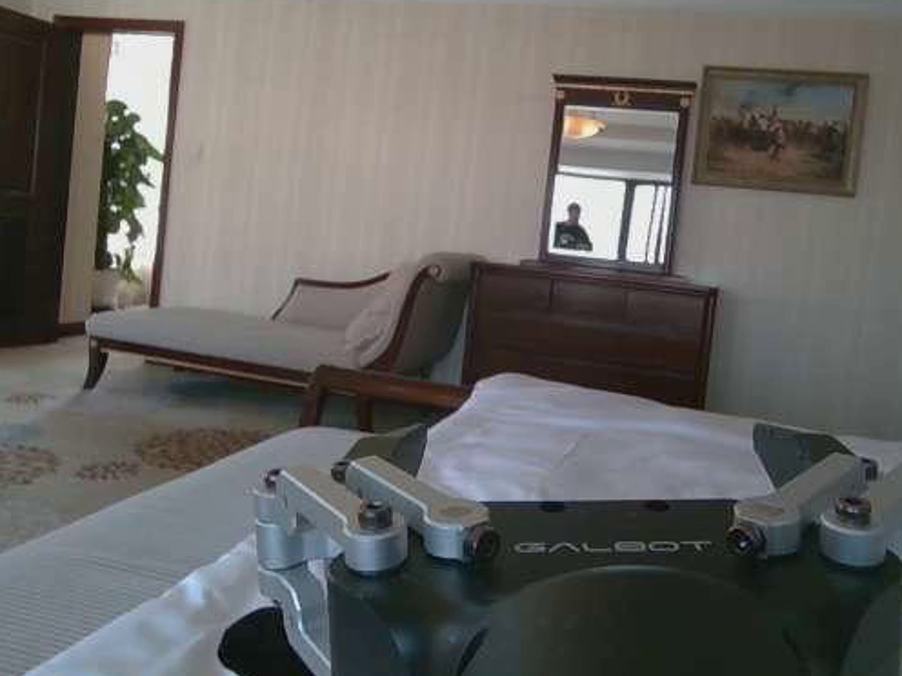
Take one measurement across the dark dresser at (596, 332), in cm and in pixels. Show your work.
Real size: about 113.1 cm
Edges: (467, 320), (709, 344)
Apparent size = sqrt((709 - 467)^2 + (344 - 320)^2) = 243 px
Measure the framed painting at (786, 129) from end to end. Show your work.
Real size: about 77.2 cm
Edges: (699, 122), (859, 135)
Apparent size = sqrt((859 - 699)^2 + (135 - 122)^2) = 161 px
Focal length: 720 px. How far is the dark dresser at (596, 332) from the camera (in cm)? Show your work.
Distance from the camera = focal length * real size / apparent size = 720 * 113.1 / 243 = 335.1 cm
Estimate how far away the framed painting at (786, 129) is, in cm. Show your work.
Distance from the camera = focal length * real size / apparent size = 720 * 77.2 / 161 = 345.2 cm
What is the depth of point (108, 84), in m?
4.681
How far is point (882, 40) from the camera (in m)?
3.463
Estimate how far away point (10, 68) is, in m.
4.120
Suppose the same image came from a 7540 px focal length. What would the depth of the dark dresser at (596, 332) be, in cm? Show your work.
Distance from the camera = focal length * real size / apparent size = 7540 * 113.1 / 243 = 3509.4 cm
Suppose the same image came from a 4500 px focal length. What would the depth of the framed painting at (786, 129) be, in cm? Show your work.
Distance from the camera = focal length * real size / apparent size = 4500 * 77.2 / 161 = 2157.8 cm
